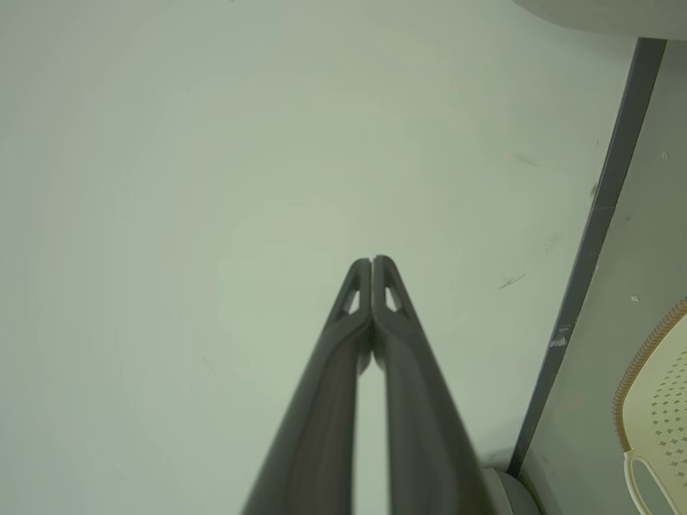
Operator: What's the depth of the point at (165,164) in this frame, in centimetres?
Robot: That's 50 cm.
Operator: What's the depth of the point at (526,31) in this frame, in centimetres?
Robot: That's 44 cm.
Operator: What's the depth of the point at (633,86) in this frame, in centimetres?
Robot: That's 48 cm.
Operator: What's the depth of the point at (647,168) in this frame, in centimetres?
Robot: That's 52 cm.
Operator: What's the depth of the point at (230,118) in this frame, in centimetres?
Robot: That's 48 cm.
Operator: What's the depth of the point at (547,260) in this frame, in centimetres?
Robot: That's 66 cm.
